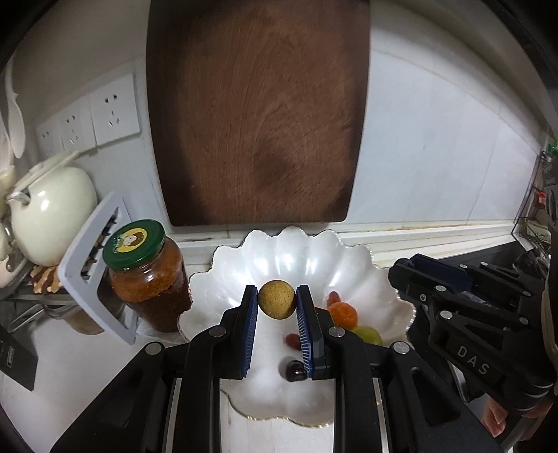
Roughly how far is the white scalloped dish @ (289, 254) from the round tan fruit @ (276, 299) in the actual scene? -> Best guess: 23.2 centimeters.
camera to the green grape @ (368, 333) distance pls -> Looks like 21.4 centimeters.
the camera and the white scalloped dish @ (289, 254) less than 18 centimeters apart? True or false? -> False
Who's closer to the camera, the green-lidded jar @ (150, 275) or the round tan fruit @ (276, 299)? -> It's the round tan fruit.
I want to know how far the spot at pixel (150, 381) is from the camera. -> Estimated at 4.5 centimeters.
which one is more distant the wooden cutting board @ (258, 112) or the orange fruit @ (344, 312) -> The orange fruit is further.
